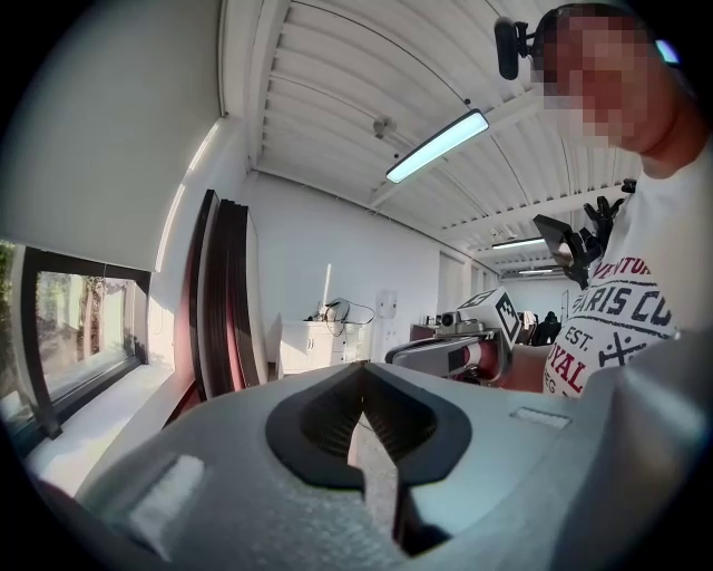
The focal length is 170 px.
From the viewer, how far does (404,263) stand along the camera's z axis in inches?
123.91

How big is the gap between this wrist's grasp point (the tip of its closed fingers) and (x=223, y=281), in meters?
1.44

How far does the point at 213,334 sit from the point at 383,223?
2.92 m

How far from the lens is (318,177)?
225.3 centimetres

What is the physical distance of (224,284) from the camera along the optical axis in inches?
43.19

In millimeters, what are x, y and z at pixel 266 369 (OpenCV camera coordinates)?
(-1119, 1085, 1791)

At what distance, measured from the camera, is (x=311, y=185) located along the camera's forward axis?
7.372 ft

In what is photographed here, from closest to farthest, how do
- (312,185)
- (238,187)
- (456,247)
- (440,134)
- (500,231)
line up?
(440,134) → (238,187) → (312,185) → (500,231) → (456,247)

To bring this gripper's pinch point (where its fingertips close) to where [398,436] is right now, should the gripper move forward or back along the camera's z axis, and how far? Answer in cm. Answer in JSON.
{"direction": "back", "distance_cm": 4.0}

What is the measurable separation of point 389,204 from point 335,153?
1338 mm

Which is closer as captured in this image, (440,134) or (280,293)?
(440,134)

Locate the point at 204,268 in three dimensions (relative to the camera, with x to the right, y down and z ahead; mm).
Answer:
(-1161, -104, 1013)

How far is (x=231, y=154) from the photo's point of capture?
1157 millimetres

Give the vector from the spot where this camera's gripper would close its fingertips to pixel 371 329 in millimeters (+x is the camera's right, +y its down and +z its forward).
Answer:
(221, 726, 2573)

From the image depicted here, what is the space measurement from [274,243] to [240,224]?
93.9 cm

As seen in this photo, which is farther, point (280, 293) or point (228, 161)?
point (280, 293)

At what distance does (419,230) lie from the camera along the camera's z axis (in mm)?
3290

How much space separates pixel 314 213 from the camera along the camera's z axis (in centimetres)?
238.4

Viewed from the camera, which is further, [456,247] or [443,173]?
[456,247]

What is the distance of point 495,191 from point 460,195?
52.9 cm

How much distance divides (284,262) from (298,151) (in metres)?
1.50

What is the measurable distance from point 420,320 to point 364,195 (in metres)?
2.59

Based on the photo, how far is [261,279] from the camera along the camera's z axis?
1.99m

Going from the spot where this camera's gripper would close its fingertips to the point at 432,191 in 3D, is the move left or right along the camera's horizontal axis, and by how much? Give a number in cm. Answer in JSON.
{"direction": "right", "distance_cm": 114.1}

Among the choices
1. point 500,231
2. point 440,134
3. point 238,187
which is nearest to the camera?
point 440,134

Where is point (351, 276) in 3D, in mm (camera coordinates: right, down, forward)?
(-94, -93, 2598)

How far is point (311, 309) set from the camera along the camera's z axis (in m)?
2.27
